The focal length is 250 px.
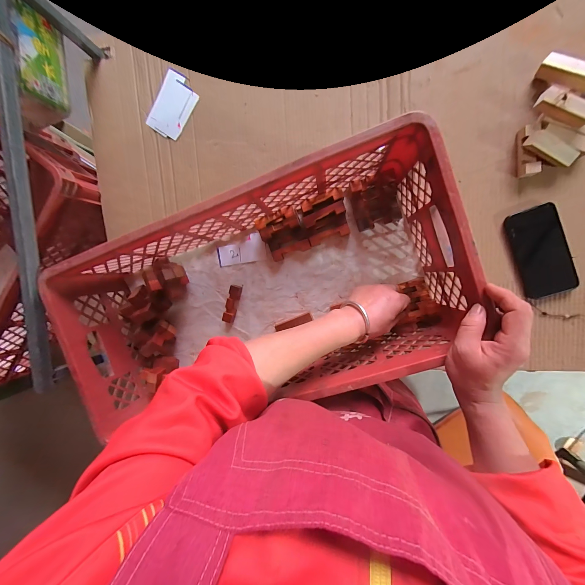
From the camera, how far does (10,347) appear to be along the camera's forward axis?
2.022 feet

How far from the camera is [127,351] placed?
539 mm

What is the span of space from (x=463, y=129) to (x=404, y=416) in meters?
0.520

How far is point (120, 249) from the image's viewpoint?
1.320 feet

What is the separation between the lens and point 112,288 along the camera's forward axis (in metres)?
0.548

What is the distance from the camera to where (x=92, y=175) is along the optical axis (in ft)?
1.926

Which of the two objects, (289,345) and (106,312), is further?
(106,312)

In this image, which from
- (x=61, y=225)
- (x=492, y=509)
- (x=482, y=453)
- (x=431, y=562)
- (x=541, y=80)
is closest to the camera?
(x=431, y=562)

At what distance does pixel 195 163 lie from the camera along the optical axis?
54.0cm

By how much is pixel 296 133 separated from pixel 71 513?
1.984ft

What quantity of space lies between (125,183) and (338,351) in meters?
0.597

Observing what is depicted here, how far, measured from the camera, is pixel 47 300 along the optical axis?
0.415 m

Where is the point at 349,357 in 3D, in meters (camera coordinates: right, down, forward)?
(0.100, 0.115, 0.441)

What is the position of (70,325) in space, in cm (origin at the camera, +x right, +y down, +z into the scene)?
(-38.8, 5.8, 43.3)

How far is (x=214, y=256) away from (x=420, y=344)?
432 mm

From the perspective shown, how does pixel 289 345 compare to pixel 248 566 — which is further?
pixel 289 345

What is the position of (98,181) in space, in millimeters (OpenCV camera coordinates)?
(-444, -254, 567)

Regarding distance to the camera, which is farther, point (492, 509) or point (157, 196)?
point (157, 196)

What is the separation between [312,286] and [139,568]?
436mm

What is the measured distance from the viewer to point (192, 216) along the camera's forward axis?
1.214ft

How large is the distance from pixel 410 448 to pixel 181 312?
0.497m

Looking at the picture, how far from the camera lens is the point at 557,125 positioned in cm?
40.9

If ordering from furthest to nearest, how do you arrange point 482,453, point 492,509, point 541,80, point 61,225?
point 61,225 > point 541,80 > point 482,453 > point 492,509
